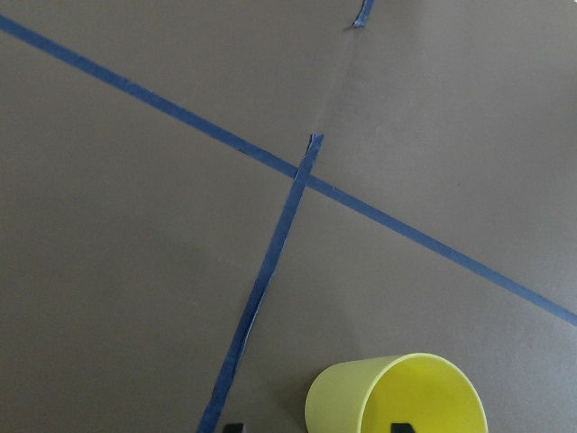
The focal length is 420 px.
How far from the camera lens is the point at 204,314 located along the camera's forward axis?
25.4 centimetres

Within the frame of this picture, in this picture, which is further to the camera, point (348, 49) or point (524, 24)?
point (524, 24)

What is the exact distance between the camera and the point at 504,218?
0.366m

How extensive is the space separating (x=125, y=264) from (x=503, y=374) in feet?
0.949

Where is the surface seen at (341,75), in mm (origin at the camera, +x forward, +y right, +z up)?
(339, 42, 116)

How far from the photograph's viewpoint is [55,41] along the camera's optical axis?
26.2 cm

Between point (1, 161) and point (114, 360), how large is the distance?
0.418 feet

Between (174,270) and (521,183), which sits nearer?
(174,270)

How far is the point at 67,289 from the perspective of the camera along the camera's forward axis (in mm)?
231

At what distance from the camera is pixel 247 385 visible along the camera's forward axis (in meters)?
0.252

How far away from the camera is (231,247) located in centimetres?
27.0

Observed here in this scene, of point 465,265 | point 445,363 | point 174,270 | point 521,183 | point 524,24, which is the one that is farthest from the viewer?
point 524,24

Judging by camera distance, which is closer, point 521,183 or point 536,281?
point 536,281

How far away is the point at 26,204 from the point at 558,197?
436 millimetres

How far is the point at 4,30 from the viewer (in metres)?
0.252

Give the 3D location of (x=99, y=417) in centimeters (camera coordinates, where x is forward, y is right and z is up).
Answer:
(22.1, -10.0, -10.5)

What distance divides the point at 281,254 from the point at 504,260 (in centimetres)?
20.0

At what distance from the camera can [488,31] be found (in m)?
0.423

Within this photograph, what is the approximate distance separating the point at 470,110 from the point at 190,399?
0.333 m

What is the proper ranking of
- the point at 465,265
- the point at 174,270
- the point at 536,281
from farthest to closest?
the point at 536,281
the point at 465,265
the point at 174,270

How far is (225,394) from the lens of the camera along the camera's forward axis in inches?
9.72

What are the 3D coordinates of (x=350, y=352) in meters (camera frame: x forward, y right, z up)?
(0.282, 0.041, -0.090)

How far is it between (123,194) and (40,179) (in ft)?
0.149
